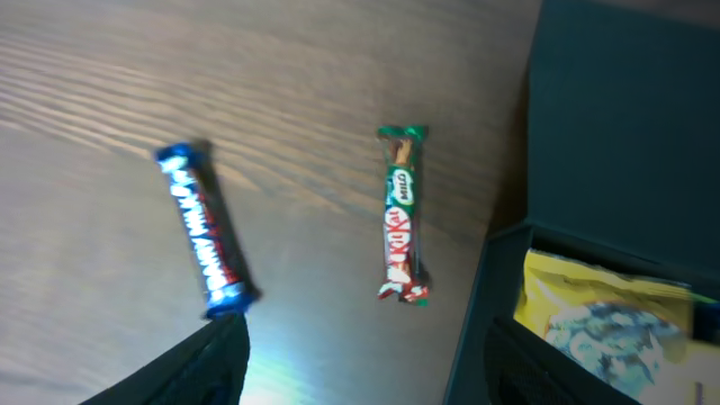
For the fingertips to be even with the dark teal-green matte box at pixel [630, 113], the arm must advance 220 mm.
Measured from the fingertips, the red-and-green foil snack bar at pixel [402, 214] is 177 mm away.
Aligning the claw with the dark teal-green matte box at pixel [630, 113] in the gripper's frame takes 213 mm right and 10 mm up.
